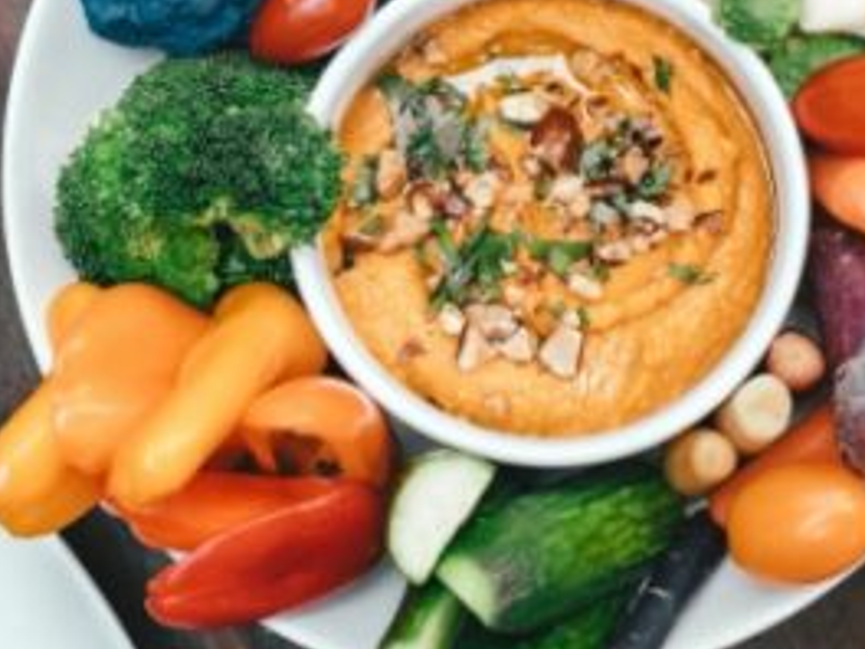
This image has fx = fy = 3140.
Determine whether the sliced cucumber at x=561, y=545 is narrower than 50 millimetres. -> yep
the depth at the broccoli floret at x=198, y=178? -> 745 millimetres
How wide is the broccoli floret at x=198, y=178, for grasping purposes? -> 66 millimetres
length the red mini sweet pepper at x=273, y=562 please -> 58 millimetres
